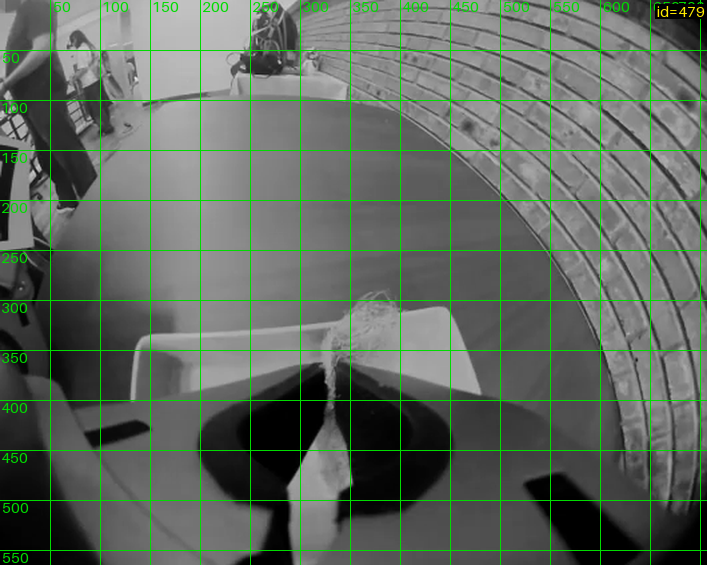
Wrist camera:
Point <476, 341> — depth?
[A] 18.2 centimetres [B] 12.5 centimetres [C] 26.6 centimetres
[A] 18.2 centimetres
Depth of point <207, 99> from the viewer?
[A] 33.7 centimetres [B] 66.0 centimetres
[A] 33.7 centimetres
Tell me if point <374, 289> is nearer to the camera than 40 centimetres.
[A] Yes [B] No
[A] Yes
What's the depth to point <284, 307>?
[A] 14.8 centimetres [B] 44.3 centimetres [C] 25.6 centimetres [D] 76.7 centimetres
[A] 14.8 centimetres
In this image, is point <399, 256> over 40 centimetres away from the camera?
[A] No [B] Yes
[A] No
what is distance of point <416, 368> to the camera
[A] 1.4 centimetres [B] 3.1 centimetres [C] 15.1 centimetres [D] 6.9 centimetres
[C] 15.1 centimetres
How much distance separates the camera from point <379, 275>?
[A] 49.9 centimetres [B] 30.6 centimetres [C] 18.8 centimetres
[C] 18.8 centimetres
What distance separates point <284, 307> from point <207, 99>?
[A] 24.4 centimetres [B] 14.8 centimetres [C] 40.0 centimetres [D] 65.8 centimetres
[D] 65.8 centimetres
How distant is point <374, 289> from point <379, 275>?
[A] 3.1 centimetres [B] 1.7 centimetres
[B] 1.7 centimetres
